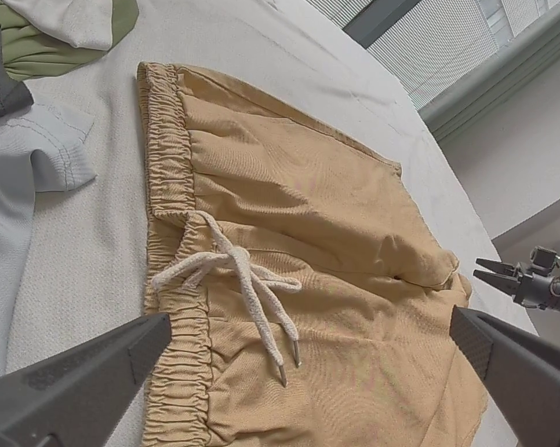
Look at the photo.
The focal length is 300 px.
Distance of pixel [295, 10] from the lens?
0.710 m
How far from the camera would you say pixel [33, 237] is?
0.135 m
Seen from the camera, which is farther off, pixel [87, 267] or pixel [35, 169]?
pixel [87, 267]
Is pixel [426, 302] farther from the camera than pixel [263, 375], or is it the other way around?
pixel [426, 302]
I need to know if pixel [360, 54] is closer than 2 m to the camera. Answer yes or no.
yes
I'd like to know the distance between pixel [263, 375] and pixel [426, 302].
0.247 m
